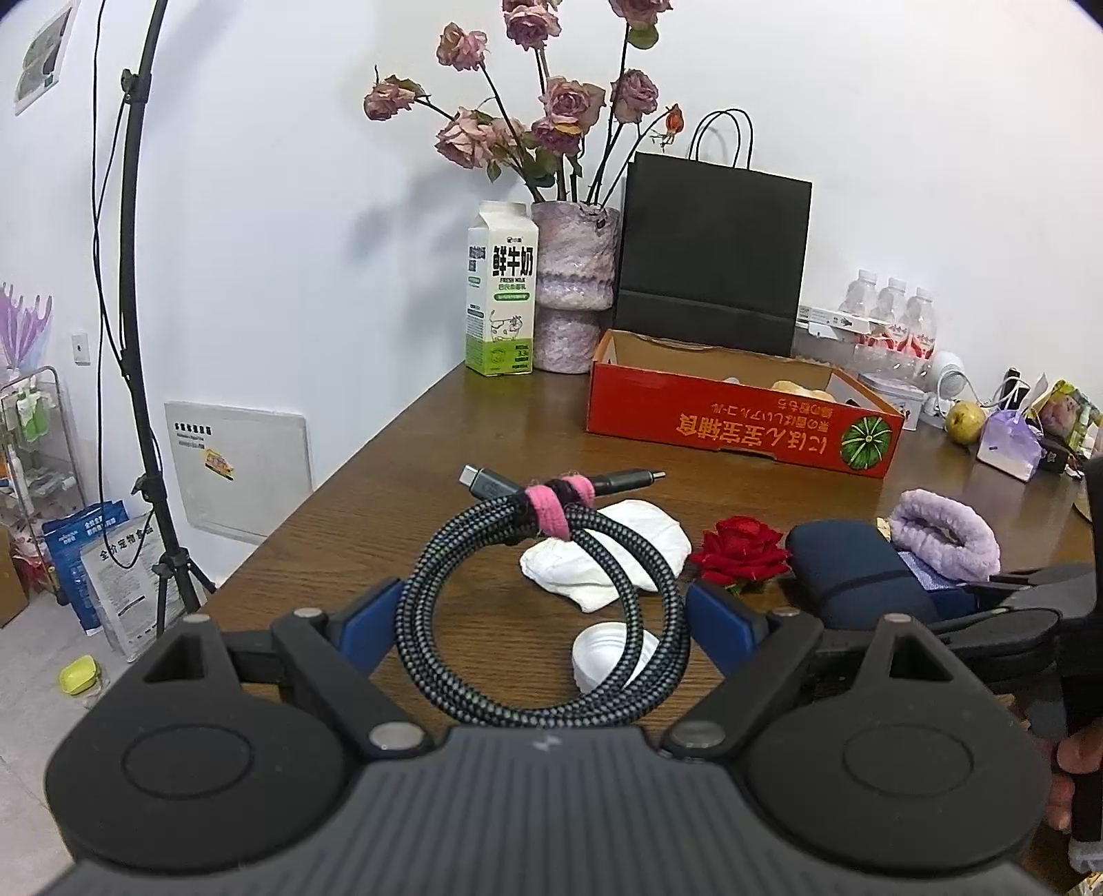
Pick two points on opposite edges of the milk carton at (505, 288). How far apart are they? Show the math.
Real span ≈ 9.1 cm
Edges: (466, 287), (534, 290)
Span in the image = sqrt((534 - 466)^2 + (290 - 287)^2) = 68 px
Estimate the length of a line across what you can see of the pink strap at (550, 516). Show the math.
Real span ≈ 1.8 cm
Edges: (538, 484), (558, 537)
Span in the image = sqrt((558 - 538)^2 + (537 - 484)^2) = 57 px
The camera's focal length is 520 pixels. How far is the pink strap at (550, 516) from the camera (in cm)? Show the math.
Depth = focal length * real span / span in the image = 520 * 1.8 / 57 = 16.4 cm
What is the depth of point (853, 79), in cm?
56.6
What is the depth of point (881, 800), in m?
0.040
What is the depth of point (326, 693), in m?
0.067
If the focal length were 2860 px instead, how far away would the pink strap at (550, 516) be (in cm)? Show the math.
Depth = focal length * real span / span in the image = 2860 * 1.8 / 57 = 90.3 cm
